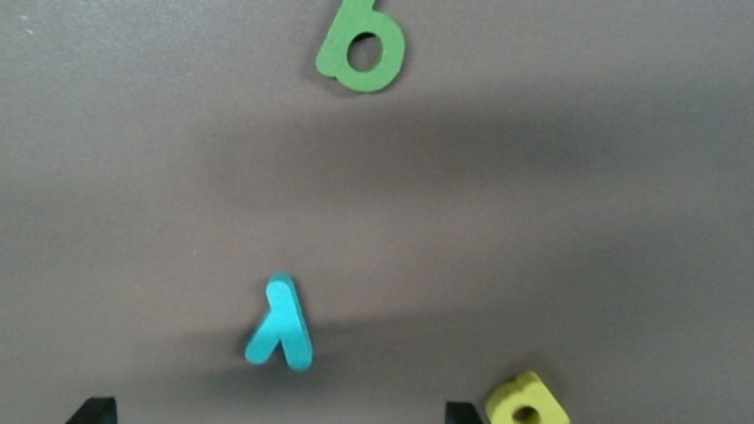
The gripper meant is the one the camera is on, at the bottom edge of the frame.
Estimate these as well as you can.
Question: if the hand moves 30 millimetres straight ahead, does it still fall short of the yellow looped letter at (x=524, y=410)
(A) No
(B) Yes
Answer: B

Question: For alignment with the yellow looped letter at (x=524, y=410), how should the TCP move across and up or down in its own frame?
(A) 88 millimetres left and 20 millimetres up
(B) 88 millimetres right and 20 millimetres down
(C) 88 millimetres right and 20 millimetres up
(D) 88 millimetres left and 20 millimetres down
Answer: B

